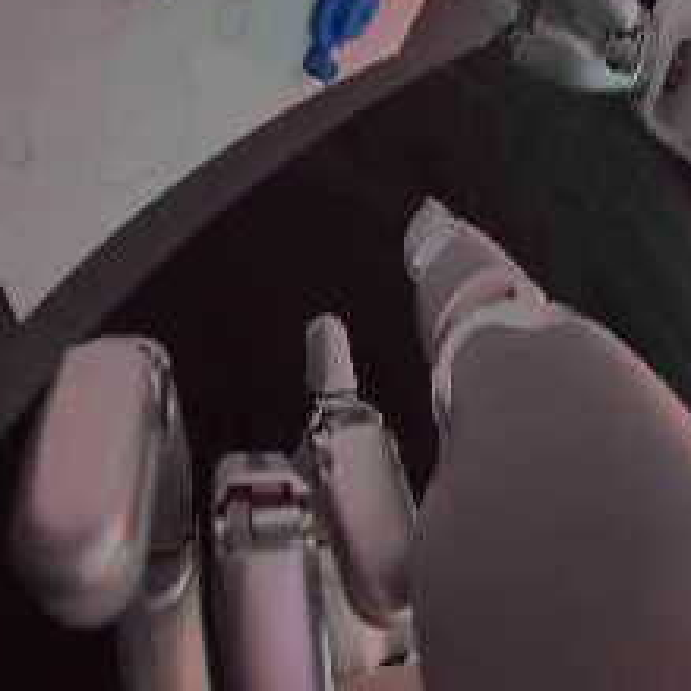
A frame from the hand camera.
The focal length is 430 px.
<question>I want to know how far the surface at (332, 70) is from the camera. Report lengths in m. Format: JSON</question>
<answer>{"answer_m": 0.297}</answer>
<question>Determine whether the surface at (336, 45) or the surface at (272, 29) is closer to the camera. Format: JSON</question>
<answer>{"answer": "surface at (272, 29)"}</answer>
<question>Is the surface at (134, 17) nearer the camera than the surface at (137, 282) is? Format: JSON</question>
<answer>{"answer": true}</answer>
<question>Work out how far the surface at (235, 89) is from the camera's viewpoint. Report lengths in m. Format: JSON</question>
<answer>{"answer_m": 0.252}</answer>
